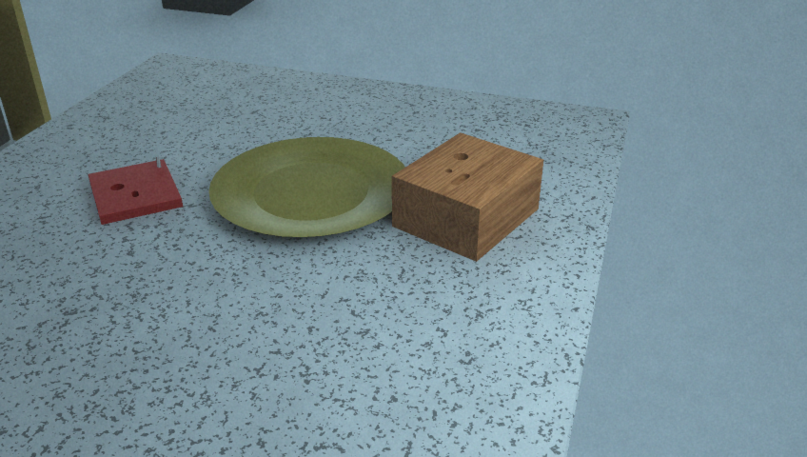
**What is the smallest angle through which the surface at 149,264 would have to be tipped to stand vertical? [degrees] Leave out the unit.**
90

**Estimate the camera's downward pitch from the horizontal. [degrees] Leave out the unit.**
33

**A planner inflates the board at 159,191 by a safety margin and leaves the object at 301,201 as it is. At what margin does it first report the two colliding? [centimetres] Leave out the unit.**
3.1

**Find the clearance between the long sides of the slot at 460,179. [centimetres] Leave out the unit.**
1.0

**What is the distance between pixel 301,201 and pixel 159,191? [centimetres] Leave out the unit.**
16.6

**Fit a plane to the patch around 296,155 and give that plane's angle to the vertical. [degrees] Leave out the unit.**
74

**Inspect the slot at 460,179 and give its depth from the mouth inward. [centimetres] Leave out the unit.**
0.7

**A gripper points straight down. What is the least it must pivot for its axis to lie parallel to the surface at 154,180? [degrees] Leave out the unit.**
90

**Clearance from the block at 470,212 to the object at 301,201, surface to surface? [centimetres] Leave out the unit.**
0.4

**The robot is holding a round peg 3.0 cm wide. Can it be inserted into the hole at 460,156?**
No

